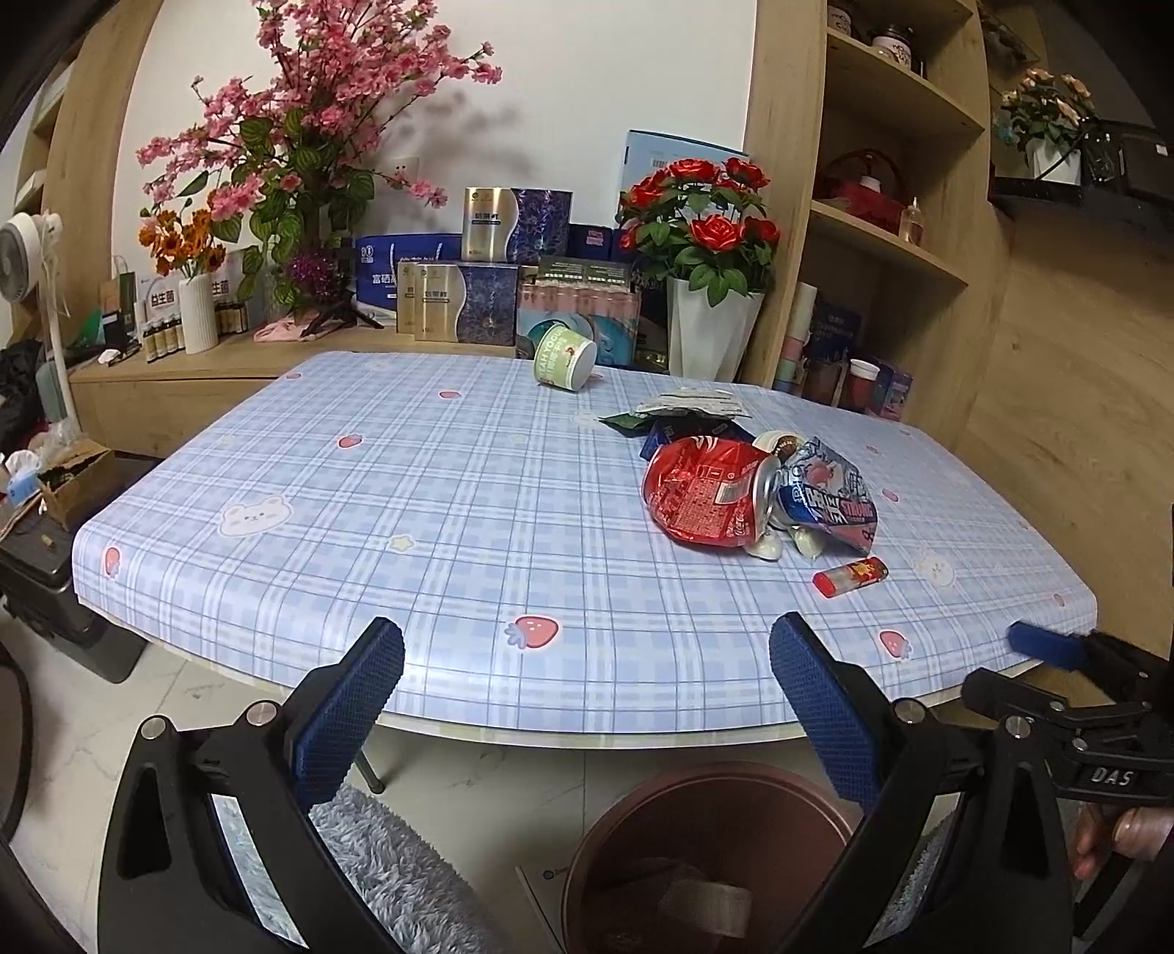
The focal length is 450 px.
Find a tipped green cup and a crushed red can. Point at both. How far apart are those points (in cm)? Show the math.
Tipped green cup: at (566, 357), depth ≈ 55.2 cm
Crushed red can: at (701, 489), depth ≈ 33.0 cm
Gap in the image plane ≈ 19.9 cm
Depth gap = 55.2 - 33.0 = 22.2 cm
Distance = √(gap in the image plane² + depth gap²) = √(19.9² + 22.2²) = 29.8 cm
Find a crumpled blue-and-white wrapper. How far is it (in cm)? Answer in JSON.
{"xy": [830, 500], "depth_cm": 34.4}
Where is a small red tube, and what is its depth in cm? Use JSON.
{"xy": [850, 577], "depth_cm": 31.0}
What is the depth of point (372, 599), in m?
0.248
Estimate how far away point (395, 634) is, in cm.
10.4
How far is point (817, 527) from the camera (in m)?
0.320
